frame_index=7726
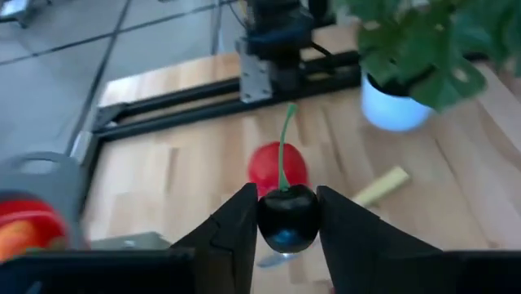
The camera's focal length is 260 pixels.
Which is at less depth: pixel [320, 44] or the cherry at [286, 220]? cherry at [286, 220]
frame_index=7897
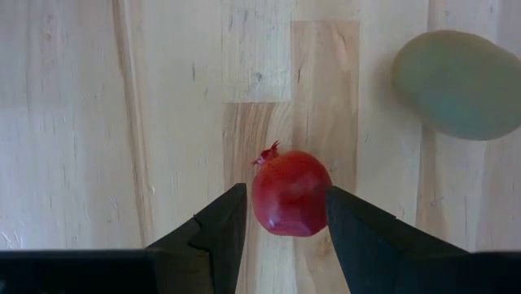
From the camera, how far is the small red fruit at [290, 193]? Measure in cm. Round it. 13
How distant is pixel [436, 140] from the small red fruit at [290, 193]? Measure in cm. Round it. 11
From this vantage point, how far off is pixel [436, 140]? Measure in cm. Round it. 17
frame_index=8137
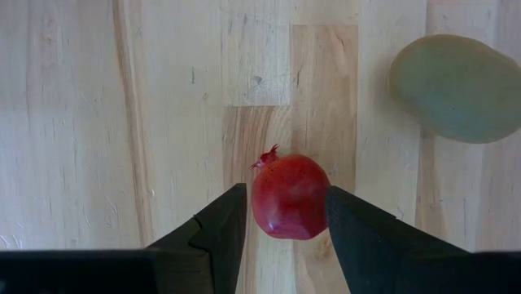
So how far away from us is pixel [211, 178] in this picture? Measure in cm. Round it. 17
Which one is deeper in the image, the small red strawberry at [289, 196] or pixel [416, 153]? pixel [416, 153]
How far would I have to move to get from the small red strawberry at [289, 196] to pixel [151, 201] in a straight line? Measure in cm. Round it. 9
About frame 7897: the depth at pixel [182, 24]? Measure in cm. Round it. 15
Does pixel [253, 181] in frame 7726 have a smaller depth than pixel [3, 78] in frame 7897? No
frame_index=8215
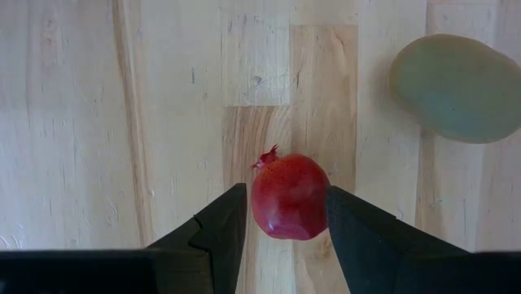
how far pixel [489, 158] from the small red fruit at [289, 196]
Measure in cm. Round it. 15
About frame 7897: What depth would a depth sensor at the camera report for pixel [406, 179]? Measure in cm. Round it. 18
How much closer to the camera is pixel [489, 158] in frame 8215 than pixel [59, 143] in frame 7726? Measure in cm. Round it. 165
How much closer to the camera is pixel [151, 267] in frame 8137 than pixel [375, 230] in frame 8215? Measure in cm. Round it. 3
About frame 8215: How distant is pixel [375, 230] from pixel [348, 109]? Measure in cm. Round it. 11
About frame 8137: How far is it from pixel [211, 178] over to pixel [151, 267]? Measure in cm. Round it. 13
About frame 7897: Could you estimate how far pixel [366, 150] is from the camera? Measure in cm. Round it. 17
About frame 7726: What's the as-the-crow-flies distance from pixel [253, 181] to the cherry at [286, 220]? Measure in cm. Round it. 23
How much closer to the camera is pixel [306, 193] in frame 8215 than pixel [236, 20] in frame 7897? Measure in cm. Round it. 2
